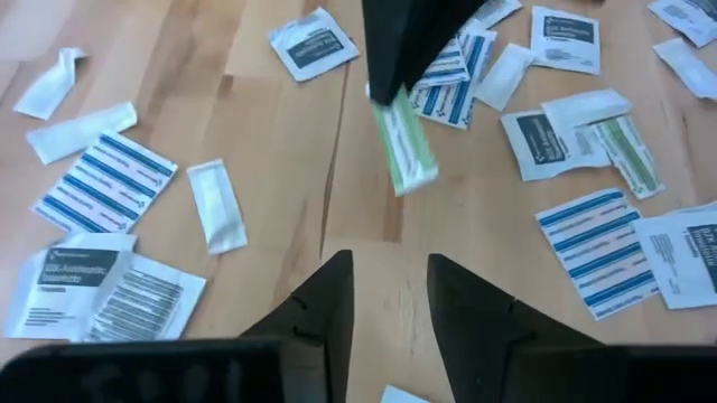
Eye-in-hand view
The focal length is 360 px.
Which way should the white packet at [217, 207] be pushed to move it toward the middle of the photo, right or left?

Right

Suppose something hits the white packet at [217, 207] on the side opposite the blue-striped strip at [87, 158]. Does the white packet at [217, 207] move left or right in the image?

Left

